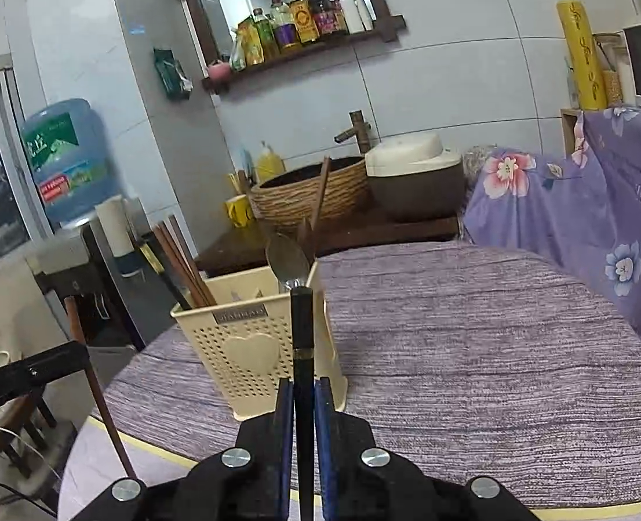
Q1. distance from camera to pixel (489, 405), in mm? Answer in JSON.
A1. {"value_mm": 300}

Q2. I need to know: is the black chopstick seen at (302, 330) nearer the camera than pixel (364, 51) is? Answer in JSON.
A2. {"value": true}

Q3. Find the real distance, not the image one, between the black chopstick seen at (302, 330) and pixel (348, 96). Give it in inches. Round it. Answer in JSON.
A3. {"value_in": 49}

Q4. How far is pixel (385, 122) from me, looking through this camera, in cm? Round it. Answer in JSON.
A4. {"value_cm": 119}

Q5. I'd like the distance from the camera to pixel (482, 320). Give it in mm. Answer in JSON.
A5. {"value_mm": 424}

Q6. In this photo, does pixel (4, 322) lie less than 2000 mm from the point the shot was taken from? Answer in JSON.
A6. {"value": true}

